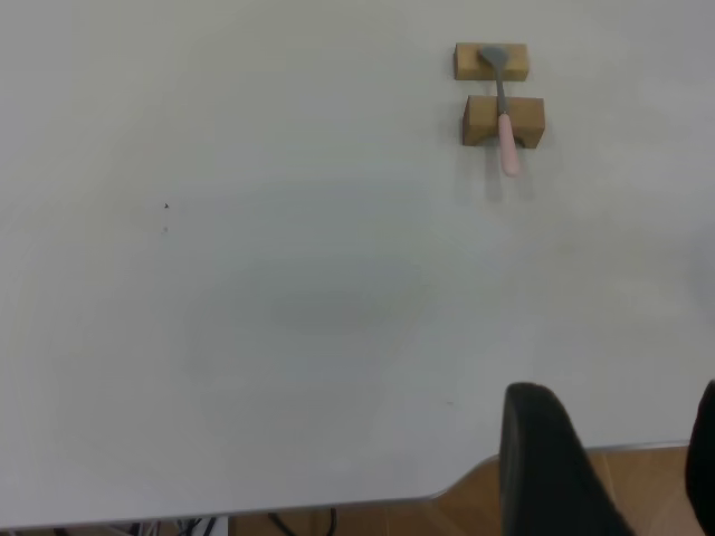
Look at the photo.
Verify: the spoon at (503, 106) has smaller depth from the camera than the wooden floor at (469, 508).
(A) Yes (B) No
A

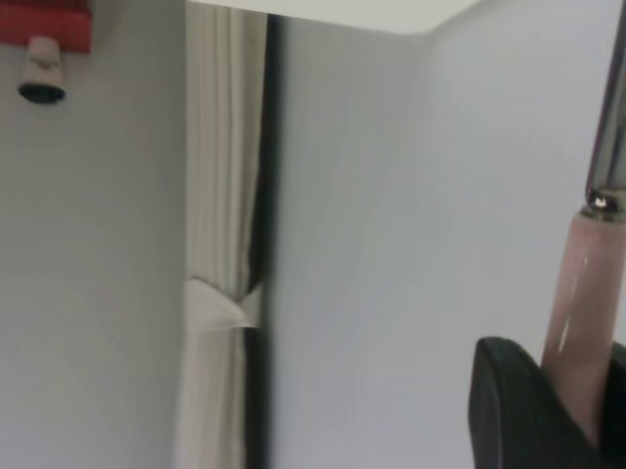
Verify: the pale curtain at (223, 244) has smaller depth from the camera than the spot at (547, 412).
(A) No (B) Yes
A

